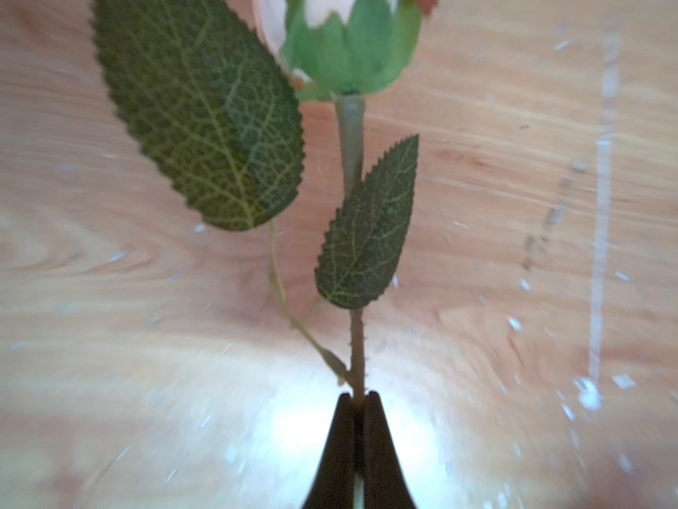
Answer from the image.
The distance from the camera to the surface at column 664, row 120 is 5 in.
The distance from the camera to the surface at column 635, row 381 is 6 in.
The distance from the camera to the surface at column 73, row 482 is 5 in.
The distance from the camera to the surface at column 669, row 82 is 5 in.
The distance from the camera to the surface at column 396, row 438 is 5 in.
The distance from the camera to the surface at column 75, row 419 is 5 in.
